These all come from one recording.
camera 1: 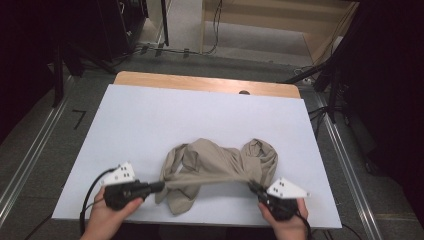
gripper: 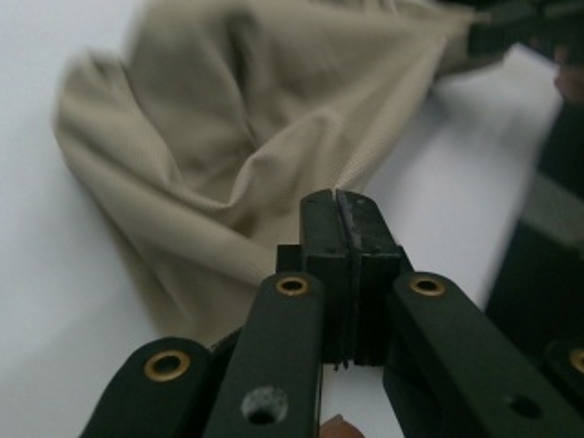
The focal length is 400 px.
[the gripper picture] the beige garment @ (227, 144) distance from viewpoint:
21cm
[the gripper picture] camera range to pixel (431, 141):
30cm
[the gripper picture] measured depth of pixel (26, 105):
22cm
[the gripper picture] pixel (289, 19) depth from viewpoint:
20cm
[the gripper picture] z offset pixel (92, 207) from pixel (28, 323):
4cm
